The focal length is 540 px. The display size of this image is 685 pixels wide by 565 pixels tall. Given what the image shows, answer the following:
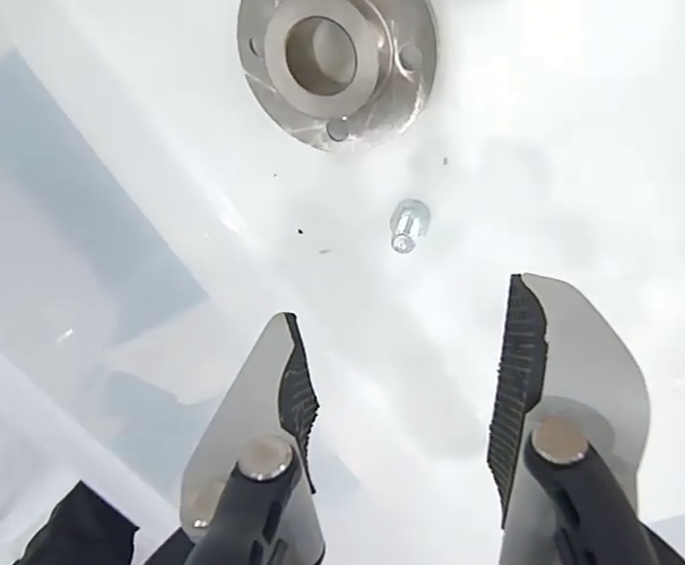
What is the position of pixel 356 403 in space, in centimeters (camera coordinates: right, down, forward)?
(0.3, 5.3, 23.5)

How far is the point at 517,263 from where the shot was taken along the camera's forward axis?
18.6 cm

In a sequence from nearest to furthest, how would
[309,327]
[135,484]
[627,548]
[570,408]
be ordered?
[627,548]
[570,408]
[135,484]
[309,327]

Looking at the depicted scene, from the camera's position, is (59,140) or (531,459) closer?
(531,459)

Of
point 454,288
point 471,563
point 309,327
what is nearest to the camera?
point 454,288

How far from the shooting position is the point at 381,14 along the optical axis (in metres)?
0.148

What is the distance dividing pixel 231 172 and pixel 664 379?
180 mm

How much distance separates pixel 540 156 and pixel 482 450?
0.138 meters

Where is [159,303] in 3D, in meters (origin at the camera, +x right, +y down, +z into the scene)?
(-0.072, 0.009, 0.229)

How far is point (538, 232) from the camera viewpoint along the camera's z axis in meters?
0.178

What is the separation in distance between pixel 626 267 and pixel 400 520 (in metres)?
0.175

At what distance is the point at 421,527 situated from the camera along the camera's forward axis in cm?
27.6

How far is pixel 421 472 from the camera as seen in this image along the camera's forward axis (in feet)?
0.828

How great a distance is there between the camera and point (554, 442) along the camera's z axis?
8.2 cm

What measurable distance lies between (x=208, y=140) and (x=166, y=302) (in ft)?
0.232

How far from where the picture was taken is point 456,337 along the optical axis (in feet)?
0.680

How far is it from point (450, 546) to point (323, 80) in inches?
9.66

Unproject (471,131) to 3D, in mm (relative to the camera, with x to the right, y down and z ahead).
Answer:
(38, -46, 167)

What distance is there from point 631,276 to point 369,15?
0.119 m

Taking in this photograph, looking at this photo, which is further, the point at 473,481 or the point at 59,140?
the point at 473,481

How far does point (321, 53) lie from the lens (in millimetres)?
148

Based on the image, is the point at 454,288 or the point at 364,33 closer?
the point at 364,33

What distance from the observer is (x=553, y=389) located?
9.2 cm
